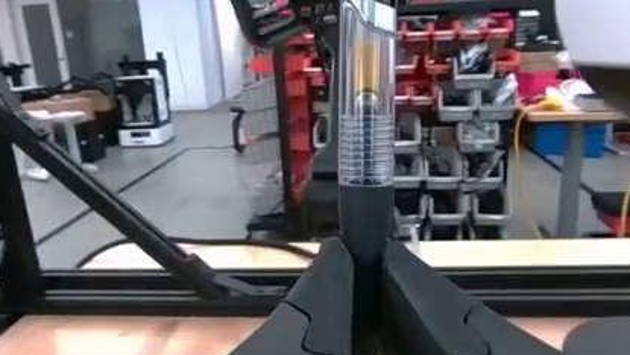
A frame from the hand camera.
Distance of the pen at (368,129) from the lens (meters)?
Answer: approx. 0.10 meters
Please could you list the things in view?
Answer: I can see gripper fingers, a clear pen-like object, a black metal frame, wooden surfaces, red and grey bins, a yellow cable and some equipment in the background.
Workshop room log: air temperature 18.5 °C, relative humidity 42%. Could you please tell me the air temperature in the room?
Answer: The air temperature in the room is 18.5 °C.
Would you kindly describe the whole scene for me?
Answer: In the foreground, dark gripper fingers hold an upright, pen-like object with a clear barrel and a black lower part, above a wooden surface with a black metal frame. Behind it is a workshop with racks of red and grey bins, a table with a yellow cable, and a grey floor. Some equipment and tables stand further back on the left.
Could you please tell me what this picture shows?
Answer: A dark gripper is holding up what looks like a clear-barrelled pen in a workshop, with storage bins behind it.
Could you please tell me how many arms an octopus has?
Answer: An octopus has eight arms.
